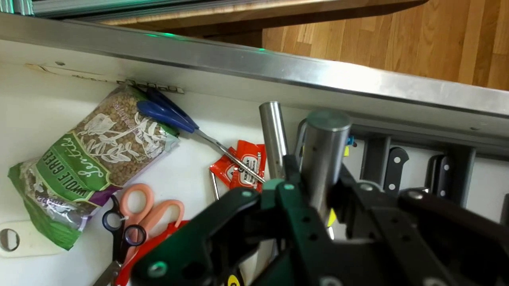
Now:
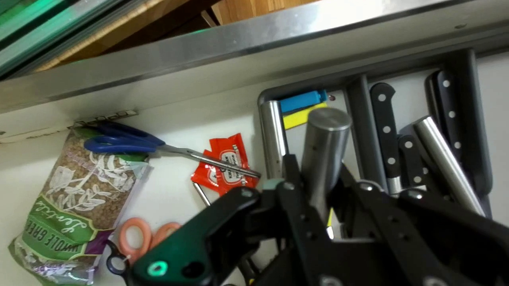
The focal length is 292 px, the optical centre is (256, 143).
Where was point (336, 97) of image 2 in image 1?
[357, 145]
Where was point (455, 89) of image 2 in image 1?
[451, 174]
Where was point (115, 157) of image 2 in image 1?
[157, 125]
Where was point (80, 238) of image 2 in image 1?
[92, 185]
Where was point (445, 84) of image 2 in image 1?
[445, 167]
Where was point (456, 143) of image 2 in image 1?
hidden
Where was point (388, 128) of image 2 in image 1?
[393, 186]
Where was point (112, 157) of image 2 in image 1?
[154, 124]
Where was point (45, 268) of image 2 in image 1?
[47, 201]
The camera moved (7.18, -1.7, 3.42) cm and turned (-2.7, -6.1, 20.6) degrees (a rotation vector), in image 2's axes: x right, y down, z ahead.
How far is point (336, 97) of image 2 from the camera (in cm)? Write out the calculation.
Match in image 1: (357, 145)
Lens distortion: small
Corrected for the turn = (357, 145) rotated by (2.7, 6.1, -20.6) degrees = (384, 88)
Disparity in x = 384 − 336 = 48 px
Pixels from centre = 384 − 256 = 128 px
Depth = (focal length × move right − pixels from centre × move ahead) ÷ disparity = (292 × 7.18 − 128 × 3.42) ÷ 48 = (2096.56 − 437.76) ÷ 48 = 1658.8 ÷ 48 = 34.6 cm
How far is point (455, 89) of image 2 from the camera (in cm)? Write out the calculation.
Match in image 1: (451, 174)
Lens distortion: small
Corrected for the turn = (451, 174) rotated by (2.7, 6.1, -20.6) degrees = (495, 80)
Disparity in x = 495 − 455 = 40 px
Pixels from centre = 495 − 256 = 239 px
Depth = (focal length × move right − pixels from centre × move ahead) ÷ disparity = (292 × 7.18 − 239 × 3.42) ÷ 40 = (2096.56 − 817.38) ÷ 40 = 1279.18 ÷ 40 = 32.0 cm
